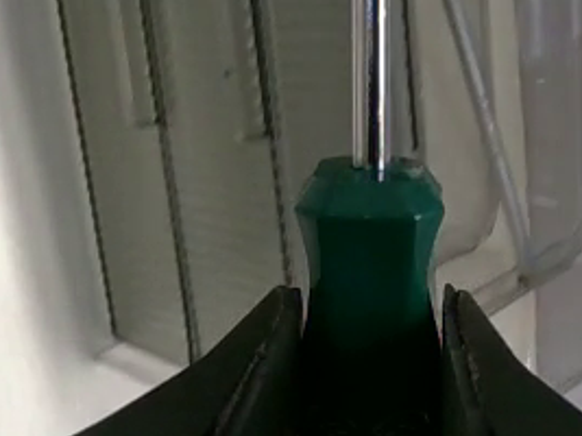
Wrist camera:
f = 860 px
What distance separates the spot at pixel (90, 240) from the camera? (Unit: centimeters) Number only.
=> 32.0
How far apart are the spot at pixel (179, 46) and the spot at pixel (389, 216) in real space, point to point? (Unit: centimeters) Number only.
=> 15.4
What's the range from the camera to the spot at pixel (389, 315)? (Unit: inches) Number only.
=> 5.0
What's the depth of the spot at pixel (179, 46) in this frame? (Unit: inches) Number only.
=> 10.3
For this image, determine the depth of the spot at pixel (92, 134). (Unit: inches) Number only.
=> 12.1
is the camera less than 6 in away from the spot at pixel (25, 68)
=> no
